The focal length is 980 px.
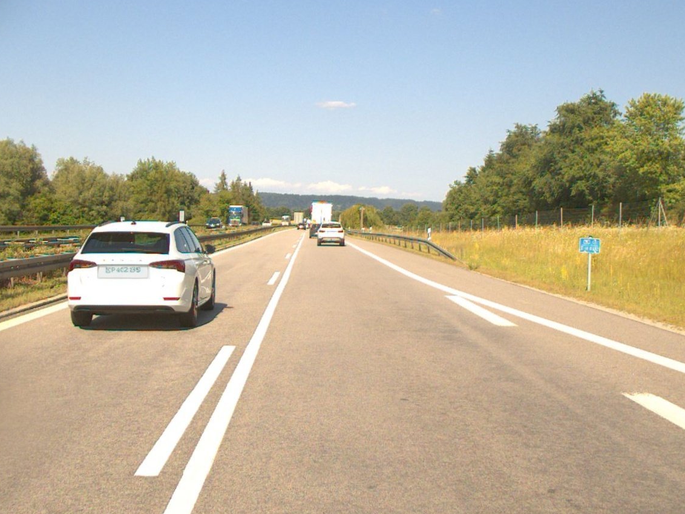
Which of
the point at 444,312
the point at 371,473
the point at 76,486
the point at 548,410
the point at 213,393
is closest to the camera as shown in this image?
the point at 76,486

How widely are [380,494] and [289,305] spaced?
40.8ft

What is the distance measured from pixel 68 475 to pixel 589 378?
5770mm

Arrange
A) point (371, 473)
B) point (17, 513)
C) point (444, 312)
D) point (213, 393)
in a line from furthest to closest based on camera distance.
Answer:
point (444, 312)
point (213, 393)
point (371, 473)
point (17, 513)

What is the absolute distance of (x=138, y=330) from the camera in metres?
11.1

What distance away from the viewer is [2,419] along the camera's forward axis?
7534 mm

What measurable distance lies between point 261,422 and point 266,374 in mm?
2285

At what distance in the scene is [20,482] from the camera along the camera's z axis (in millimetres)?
5747

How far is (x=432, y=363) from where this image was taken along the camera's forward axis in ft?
35.4

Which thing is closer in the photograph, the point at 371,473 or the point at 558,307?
the point at 371,473

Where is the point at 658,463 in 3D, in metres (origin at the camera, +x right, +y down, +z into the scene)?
(2.04, 1.27, 6.44)

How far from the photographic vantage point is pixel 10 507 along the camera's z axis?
5261mm

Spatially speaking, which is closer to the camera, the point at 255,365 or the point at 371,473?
the point at 371,473

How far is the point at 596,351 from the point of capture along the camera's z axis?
11990mm

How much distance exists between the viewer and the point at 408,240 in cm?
5803

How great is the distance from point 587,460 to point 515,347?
5.75 meters

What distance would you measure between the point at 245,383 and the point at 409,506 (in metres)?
4.09

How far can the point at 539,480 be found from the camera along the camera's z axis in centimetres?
600

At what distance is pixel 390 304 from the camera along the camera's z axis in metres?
18.4

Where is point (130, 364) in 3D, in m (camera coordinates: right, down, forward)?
(-2.29, 1.10, 10.51)

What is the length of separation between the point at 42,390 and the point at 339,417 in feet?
9.41

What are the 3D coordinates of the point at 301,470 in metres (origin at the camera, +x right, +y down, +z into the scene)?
(-0.26, 1.25, 6.08)

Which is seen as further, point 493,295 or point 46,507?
point 493,295
